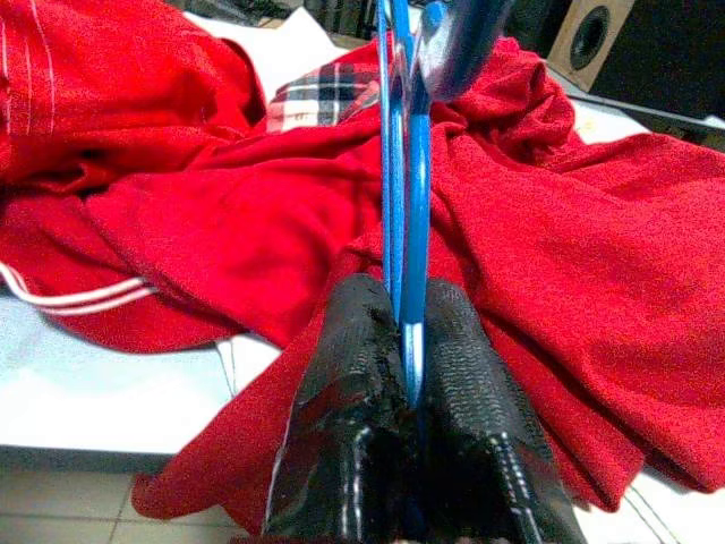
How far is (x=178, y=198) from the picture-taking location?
20.0cm

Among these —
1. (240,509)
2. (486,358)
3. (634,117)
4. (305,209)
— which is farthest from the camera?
(634,117)

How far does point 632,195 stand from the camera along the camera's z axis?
24.2cm

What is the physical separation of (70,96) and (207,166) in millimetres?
65

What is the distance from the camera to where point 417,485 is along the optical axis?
64 mm

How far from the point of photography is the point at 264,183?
212mm

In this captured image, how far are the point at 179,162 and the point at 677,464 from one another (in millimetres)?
248

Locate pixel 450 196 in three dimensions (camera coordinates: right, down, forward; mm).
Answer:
(37, -29, 192)

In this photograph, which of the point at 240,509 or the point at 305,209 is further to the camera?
the point at 305,209

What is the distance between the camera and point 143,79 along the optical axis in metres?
0.203

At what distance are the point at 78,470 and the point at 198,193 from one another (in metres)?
0.117

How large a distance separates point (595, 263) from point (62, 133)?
0.213 m

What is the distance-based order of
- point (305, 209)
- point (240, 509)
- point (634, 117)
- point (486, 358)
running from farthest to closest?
1. point (634, 117)
2. point (305, 209)
3. point (240, 509)
4. point (486, 358)

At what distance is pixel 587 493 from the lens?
0.162 meters

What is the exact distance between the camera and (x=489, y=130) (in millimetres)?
257

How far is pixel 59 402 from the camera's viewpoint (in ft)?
0.586

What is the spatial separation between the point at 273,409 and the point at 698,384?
0.160 meters

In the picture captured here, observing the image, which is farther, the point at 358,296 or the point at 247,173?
the point at 247,173

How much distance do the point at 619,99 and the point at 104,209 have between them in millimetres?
983

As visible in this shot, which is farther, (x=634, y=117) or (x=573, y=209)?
(x=634, y=117)

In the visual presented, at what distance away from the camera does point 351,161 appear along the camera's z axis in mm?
226

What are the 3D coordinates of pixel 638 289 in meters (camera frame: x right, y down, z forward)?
(0.104, 0.008, 0.173)

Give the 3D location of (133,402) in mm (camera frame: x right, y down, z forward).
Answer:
(-90, 54, 184)
